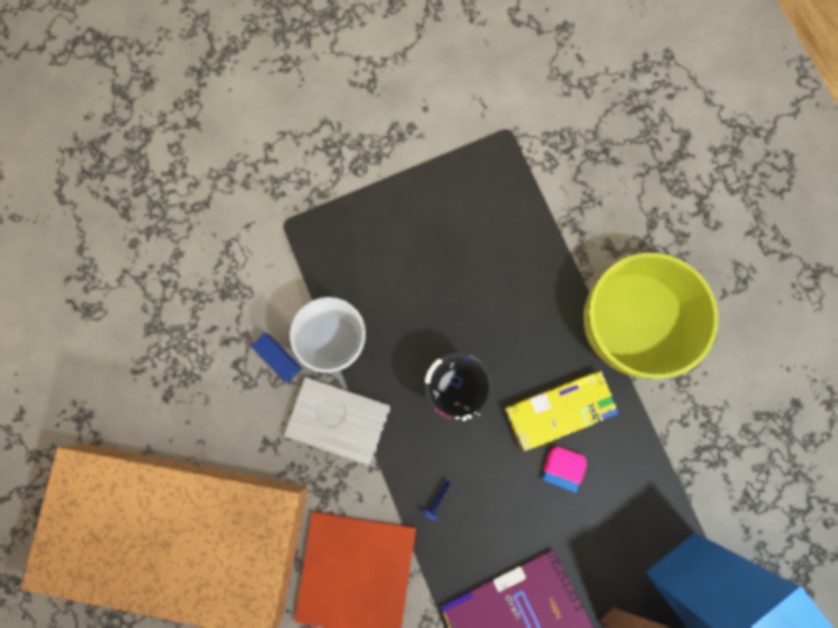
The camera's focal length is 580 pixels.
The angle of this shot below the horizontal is 82 degrees.
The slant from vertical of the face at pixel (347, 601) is 90 degrees.
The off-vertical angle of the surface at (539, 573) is 73 degrees.
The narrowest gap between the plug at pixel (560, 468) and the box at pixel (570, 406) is 0.3 inches.
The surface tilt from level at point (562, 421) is 0 degrees.
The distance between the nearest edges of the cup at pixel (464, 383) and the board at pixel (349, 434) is 1.7 inches.
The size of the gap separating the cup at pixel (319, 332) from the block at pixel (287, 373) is 0.6 inches.
